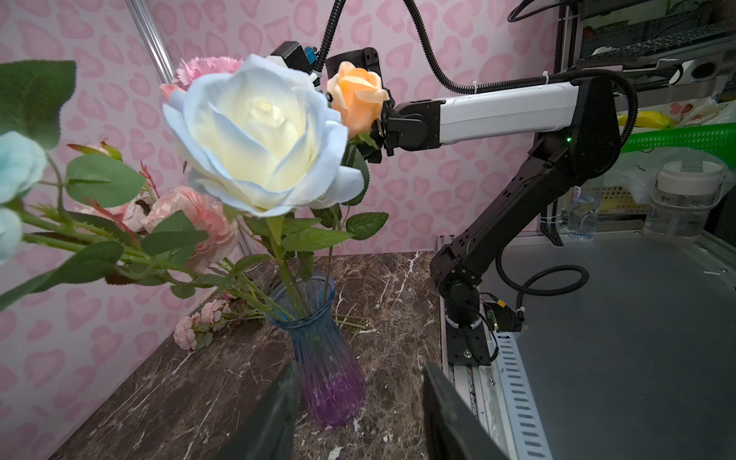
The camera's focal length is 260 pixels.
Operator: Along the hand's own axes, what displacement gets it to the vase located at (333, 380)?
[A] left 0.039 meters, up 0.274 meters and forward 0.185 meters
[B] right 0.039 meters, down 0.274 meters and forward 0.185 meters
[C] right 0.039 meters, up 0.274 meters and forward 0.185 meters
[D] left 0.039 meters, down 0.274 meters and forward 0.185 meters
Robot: D
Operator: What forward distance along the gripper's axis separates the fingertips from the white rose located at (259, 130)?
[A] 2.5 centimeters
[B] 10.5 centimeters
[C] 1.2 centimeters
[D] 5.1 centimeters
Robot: D
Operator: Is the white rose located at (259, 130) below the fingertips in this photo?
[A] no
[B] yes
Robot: A
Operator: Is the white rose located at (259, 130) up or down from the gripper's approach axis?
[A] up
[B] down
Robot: A
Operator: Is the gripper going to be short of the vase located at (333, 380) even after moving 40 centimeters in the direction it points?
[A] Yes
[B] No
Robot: B
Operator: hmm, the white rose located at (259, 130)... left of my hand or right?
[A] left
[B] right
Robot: A
